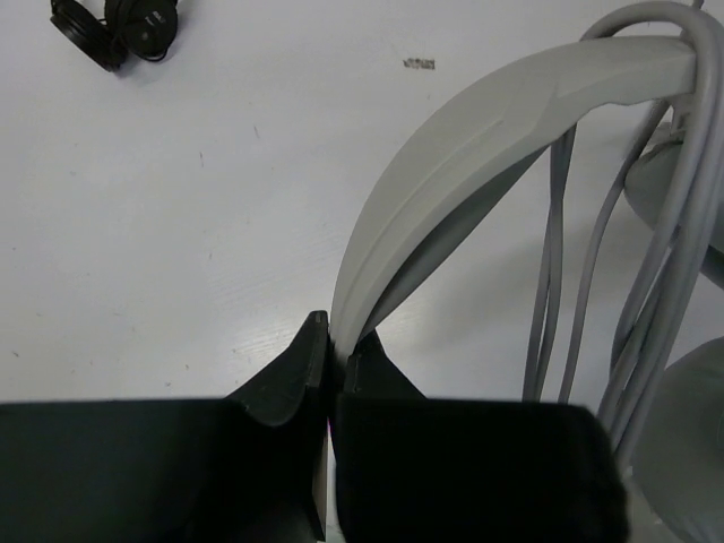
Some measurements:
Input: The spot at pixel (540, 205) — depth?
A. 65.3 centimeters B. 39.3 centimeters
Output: B.
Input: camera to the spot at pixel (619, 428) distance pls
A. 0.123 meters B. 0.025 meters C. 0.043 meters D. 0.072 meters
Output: A.
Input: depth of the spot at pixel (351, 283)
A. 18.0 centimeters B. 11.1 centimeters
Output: B.
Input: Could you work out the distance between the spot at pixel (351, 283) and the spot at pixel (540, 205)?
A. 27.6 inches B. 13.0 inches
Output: B.
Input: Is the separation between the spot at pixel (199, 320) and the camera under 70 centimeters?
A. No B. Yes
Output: B.
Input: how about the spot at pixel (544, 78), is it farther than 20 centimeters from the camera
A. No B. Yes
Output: A.
